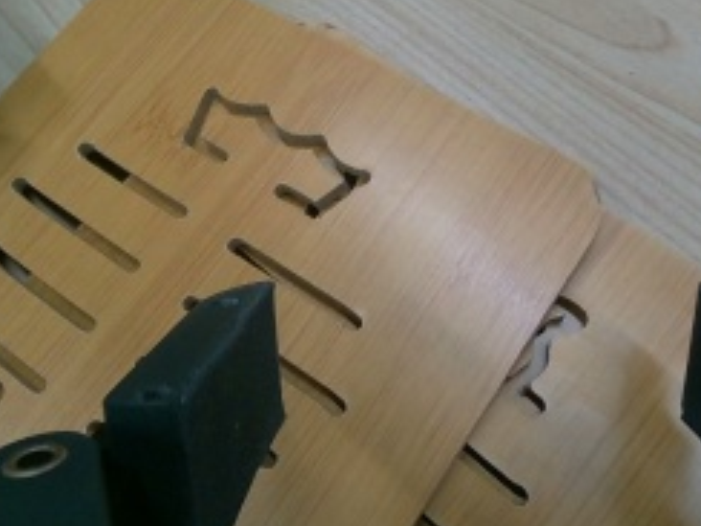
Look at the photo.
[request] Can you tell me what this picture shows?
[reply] A dark gripper is over two overlapping light-brown wooden boards with slots and wavy shapes cut through them, resting on a pale wood-grain surface.
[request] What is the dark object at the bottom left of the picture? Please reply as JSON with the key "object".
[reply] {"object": "gripper finger"}
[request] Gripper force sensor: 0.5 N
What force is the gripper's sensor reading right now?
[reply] 0.5 N
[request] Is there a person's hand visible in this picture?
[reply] No, there isn't.
[request] Camera-to-top board near (429, 260) range? (in millimetres) Tell me briefly.
[reply] Around 128 millimeters.
[request] Based on this photo, what's the distance between point (570, 495) and the top board near (429, 260)? (in millimetres) Tell me briefly.
[reply] Just about 53 millimeters.
